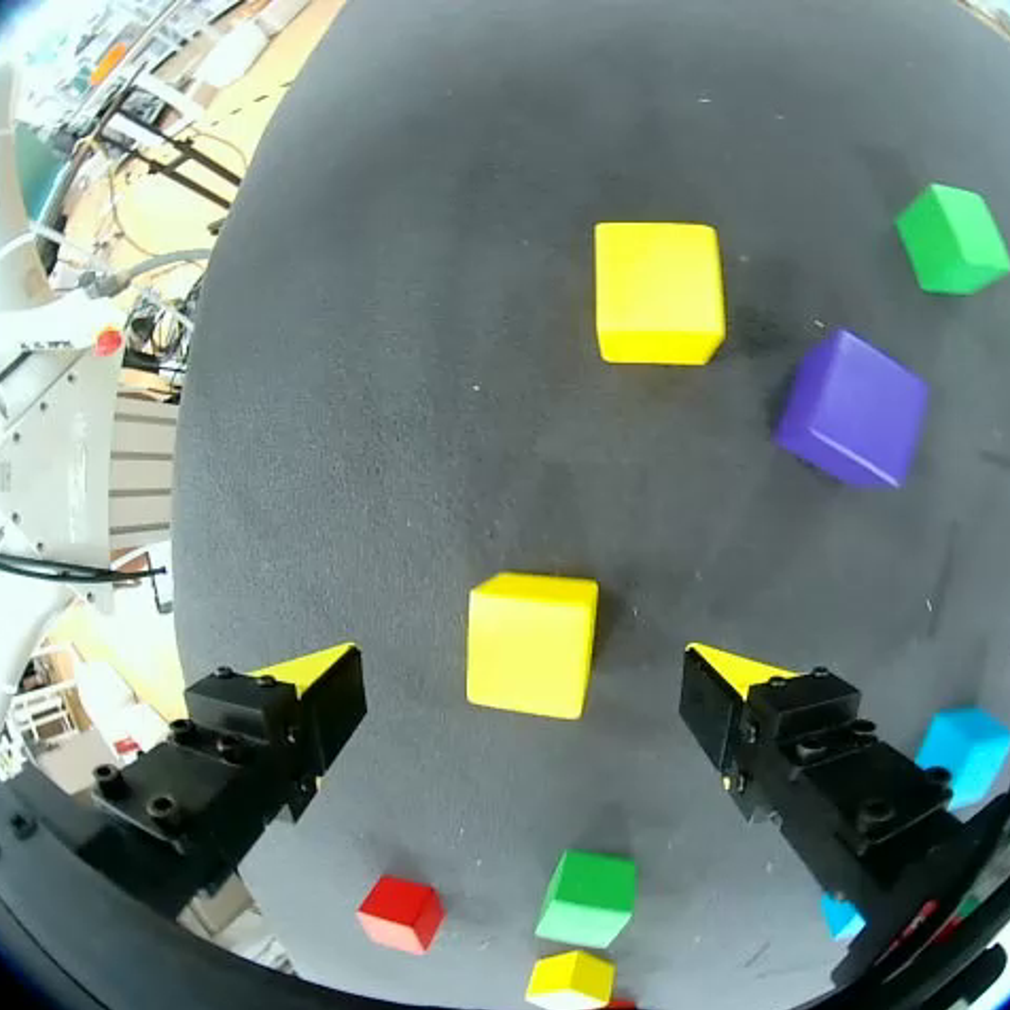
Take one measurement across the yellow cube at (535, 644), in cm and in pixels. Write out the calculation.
Physical span ≈ 3.0 cm
Opposite edges: (467, 637), (593, 651)
Span in the image = sqrt((593 - 467)^2 + (651 - 637)^2) = 127 px
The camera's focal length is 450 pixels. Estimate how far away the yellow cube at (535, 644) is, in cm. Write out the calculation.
Depth = focal length * physical span / span in the image = 450 * 3.0 / 127 = 10.6 cm
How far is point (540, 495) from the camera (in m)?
0.131
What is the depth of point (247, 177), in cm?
15.6
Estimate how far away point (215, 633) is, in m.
0.164
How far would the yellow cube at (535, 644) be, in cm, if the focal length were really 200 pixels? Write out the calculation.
Depth = focal length * physical span / span in the image = 200 * 3.0 / 127 = 4.7 cm
